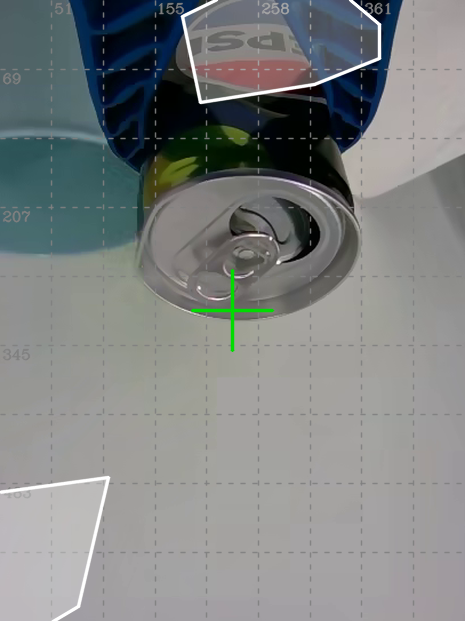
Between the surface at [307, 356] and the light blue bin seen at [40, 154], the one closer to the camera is the light blue bin seen at [40, 154].
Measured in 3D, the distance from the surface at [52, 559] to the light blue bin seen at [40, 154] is 306 millimeters.
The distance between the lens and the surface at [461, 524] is 721 millimeters.
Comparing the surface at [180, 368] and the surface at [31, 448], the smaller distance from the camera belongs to the surface at [31, 448].
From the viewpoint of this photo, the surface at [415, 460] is 694 millimeters away.
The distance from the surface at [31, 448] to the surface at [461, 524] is 695 millimeters.
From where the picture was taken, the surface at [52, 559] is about 317 millimeters away.
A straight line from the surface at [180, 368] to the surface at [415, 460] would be 454 millimeters long.
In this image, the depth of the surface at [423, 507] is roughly 666 millimeters.
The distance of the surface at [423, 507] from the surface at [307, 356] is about 310 millimeters.
